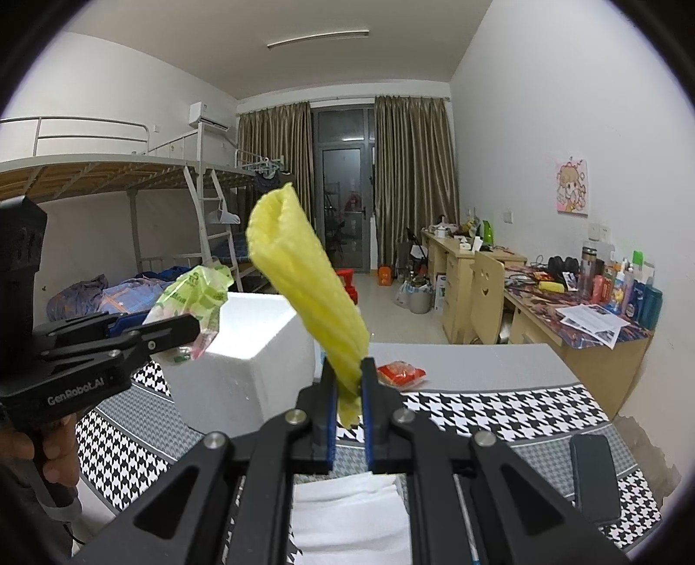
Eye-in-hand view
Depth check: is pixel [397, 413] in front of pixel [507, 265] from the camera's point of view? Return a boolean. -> True
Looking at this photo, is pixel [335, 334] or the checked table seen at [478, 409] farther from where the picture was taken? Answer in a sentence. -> Of pixel [335, 334] and the checked table seen at [478, 409], the one with the larger depth is the checked table seen at [478, 409].
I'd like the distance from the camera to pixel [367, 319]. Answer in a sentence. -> In this image, the depth of pixel [367, 319] is roughly 251.1 cm.
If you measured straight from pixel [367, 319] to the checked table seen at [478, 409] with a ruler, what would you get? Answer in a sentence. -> In the real scene, pixel [367, 319] and the checked table seen at [478, 409] are separated by 215.2 cm, point to point.
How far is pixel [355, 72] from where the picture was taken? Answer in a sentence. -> In this image, the depth of pixel [355, 72] is roughly 281.9 cm.
